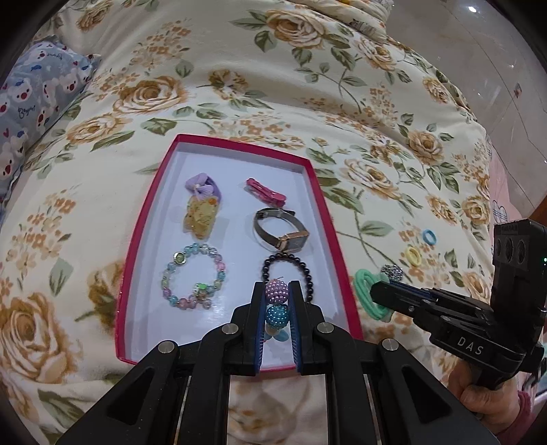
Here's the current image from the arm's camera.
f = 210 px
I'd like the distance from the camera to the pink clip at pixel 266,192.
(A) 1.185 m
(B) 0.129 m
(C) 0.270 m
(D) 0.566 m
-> C
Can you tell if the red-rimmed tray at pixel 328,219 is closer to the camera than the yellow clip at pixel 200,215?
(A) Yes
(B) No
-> B
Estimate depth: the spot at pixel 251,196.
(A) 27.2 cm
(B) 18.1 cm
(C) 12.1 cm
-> A
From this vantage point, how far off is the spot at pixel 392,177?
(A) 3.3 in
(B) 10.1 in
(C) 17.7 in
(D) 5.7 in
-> C
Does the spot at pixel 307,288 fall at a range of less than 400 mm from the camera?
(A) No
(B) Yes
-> B
